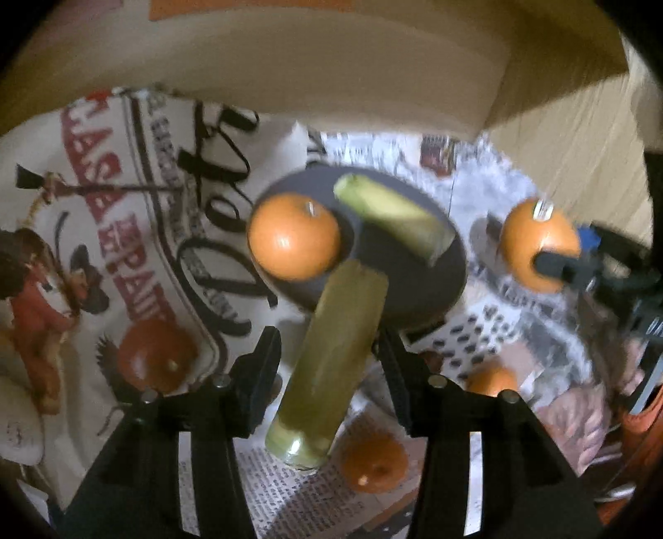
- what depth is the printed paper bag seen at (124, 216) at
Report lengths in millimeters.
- From the lens, the printed paper bag seen at (124, 216) is about 136 mm away.
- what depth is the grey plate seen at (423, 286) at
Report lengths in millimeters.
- From the lens, the grey plate seen at (423, 286) is about 197 mm away.
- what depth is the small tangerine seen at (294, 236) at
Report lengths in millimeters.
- From the lens, the small tangerine seen at (294, 236) is about 151 mm away.
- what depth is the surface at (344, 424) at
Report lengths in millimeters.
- From the lens, the surface at (344, 424) is about 135 mm away.
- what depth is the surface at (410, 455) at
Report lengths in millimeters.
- From the lens, the surface at (410, 455) is about 122 mm away.
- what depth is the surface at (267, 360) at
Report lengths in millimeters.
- From the lens, the surface at (267, 360) is about 91 mm away.
